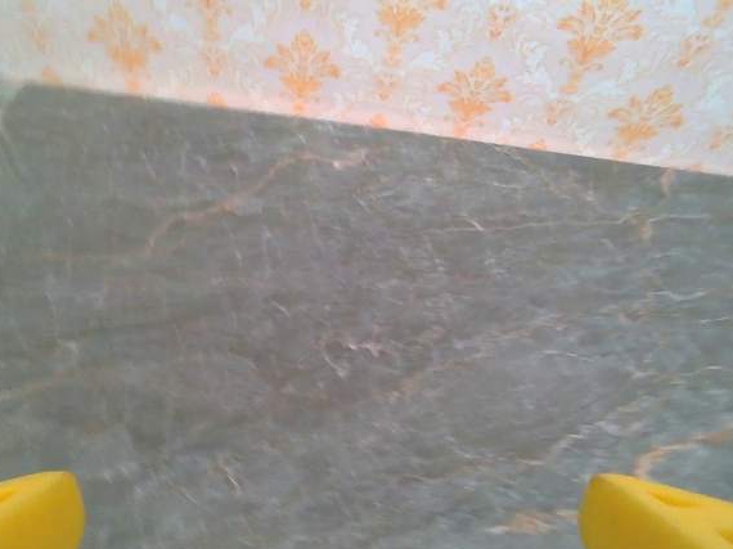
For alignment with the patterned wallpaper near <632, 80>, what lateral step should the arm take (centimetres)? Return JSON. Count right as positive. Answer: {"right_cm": 23.2}
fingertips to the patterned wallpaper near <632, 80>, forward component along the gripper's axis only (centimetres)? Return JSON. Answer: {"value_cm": 36.2}
